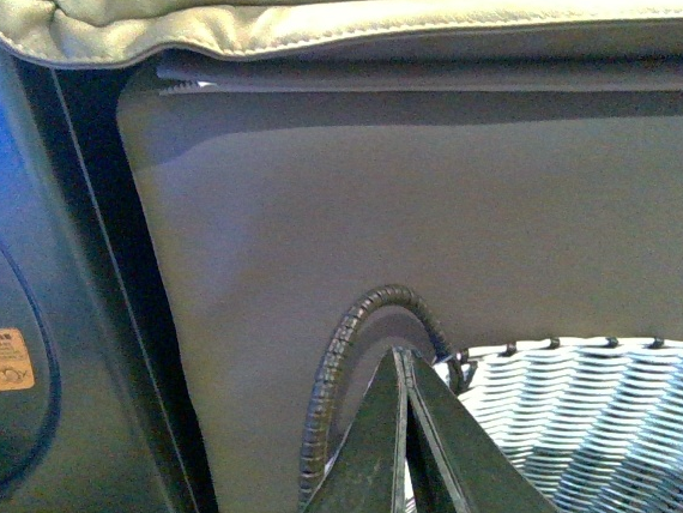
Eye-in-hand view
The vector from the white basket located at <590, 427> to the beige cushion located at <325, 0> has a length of 361mm.
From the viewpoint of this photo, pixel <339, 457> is 68mm away.
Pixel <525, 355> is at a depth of 325mm.
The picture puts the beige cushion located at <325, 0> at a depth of 216mm.
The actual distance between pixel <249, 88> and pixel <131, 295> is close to 167mm.
